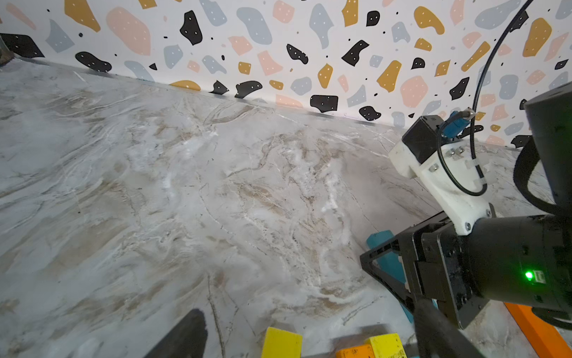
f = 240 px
<question>How far from the camera would you say point (368, 357) is?
[A] 30.7 cm [B] 79.1 cm [C] 19.1 cm [D] 49.3 cm</question>
<answer>[C]</answer>
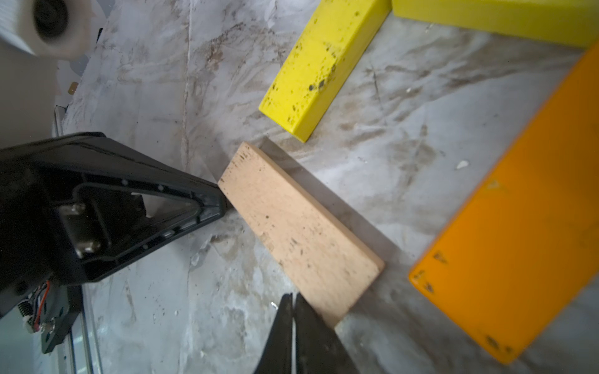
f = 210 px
<question>How far from the camera would you say point (262, 80) is?
[A] 13.7 cm [B] 4.0 cm [C] 2.2 cm [D] 7.4 cm</question>
<answer>[A]</answer>
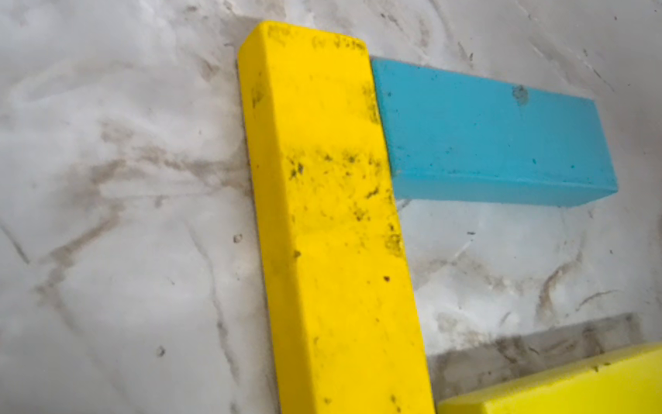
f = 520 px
<question>How far from the camera would you say point (38, 216) is?
[A] 9.0 cm [B] 42.2 cm [C] 19.5 cm</question>
<answer>[A]</answer>
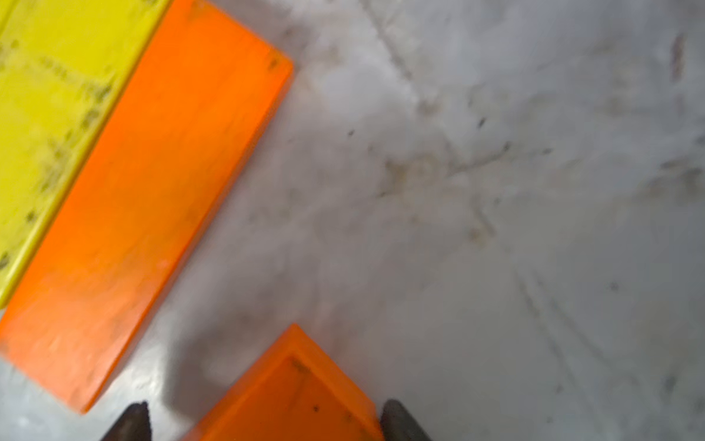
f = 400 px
<question>How far from the camera would you say point (692, 372) is?
[A] 43.4 cm [B] 11.4 cm [C] 22.2 cm</question>
<answer>[B]</answer>
